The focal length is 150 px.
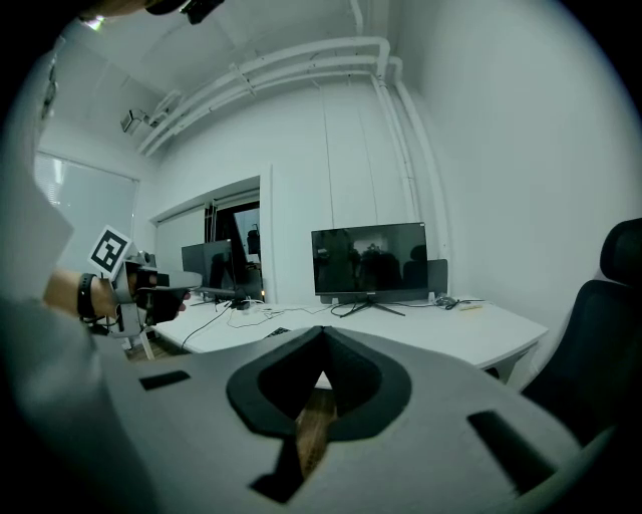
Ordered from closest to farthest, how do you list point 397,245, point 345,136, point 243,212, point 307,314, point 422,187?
point 397,245 → point 307,314 → point 422,187 → point 345,136 → point 243,212

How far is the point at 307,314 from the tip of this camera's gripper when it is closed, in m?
0.782

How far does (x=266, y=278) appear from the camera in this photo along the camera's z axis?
111.0 cm

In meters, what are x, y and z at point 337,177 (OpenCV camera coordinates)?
(0.108, -0.560, 1.045)

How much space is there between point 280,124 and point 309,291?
4.942ft

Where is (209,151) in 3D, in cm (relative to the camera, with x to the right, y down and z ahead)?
(-131.9, -118.6, 131.5)

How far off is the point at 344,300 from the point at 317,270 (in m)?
0.266

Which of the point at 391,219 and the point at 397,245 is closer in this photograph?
the point at 397,245

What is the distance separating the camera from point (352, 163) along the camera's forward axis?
1028mm

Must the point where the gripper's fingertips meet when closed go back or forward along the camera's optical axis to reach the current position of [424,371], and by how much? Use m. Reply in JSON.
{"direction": "back", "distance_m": 0.060}

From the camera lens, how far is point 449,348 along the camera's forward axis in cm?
36.5

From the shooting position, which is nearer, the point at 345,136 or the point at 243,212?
the point at 345,136

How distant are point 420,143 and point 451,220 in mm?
631

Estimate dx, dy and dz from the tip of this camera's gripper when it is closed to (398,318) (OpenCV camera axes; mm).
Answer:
(377, 267, 555)

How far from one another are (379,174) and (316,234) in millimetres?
670

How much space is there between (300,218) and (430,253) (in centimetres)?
94.4

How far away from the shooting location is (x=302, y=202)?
3.558ft

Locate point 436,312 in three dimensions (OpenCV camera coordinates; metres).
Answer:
(0.582, 0.304, 0.638)

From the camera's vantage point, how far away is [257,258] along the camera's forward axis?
1373 mm

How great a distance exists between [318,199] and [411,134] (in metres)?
0.944

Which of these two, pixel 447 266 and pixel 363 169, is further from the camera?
pixel 363 169

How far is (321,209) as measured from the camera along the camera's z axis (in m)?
1.060

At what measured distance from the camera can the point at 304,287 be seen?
1061 millimetres

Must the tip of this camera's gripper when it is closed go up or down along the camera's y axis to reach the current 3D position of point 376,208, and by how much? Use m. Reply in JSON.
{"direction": "up", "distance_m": 0.365}

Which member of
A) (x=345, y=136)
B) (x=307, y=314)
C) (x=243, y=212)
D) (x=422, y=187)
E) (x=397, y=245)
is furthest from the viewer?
(x=243, y=212)

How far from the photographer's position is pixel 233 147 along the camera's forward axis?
1.236 meters

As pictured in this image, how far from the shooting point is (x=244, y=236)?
4.710 ft
